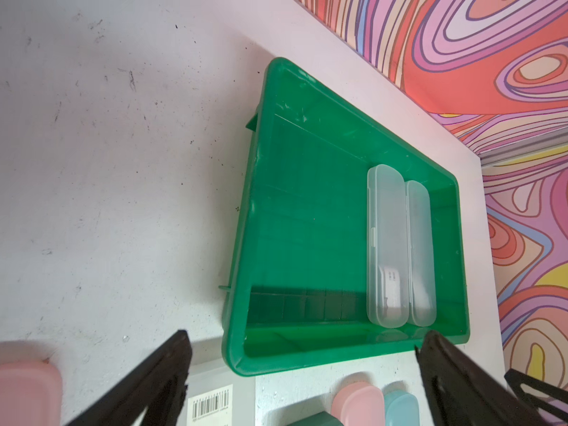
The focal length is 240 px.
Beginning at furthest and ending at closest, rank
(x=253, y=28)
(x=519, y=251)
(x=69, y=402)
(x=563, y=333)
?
(x=519, y=251)
(x=563, y=333)
(x=253, y=28)
(x=69, y=402)

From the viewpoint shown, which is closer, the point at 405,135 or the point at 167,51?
the point at 167,51

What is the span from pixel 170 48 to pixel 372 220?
0.956ft

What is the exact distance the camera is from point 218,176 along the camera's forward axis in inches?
9.29

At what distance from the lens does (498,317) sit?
54.4 cm

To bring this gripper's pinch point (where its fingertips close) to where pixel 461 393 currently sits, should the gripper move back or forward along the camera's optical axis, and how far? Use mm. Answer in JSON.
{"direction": "back", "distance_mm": 29}

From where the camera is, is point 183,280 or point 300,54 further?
point 300,54

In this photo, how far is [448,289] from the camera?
14.16 inches

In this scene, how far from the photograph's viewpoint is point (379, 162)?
1.140ft

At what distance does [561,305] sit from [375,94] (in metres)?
0.627

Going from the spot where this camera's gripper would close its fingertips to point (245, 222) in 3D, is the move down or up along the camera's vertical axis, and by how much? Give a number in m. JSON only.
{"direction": "up", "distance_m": 0.043}

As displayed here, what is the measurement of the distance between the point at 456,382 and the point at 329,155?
0.272 meters

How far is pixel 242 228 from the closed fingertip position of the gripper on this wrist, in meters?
0.102

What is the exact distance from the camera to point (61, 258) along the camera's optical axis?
173 millimetres

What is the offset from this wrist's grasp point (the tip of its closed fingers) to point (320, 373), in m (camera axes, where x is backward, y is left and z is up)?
(-0.167, -0.032, -0.117)

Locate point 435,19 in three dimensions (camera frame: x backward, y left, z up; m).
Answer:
(-0.361, -0.246, 0.294)

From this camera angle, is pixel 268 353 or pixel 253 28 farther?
pixel 253 28

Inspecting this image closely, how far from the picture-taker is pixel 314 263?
0.900 ft

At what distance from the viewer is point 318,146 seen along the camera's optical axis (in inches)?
11.97

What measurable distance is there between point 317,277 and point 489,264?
1.852 feet

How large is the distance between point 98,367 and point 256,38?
328mm

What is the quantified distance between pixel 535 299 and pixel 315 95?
28.58 inches

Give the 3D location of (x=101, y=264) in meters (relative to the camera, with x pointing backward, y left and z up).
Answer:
(-0.183, 0.129, -0.034)

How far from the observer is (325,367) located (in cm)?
26.8

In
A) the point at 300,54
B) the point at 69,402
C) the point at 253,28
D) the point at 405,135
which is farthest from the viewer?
the point at 405,135

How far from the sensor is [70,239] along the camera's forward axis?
17.7 centimetres

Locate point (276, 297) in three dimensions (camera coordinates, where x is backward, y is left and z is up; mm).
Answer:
(-245, 6, -80)
